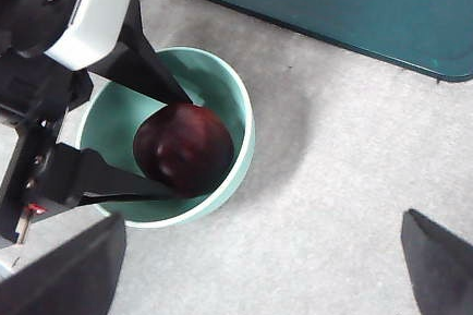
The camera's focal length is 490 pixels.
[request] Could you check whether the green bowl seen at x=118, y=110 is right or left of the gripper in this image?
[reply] left
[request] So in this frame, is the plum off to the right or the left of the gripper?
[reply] left
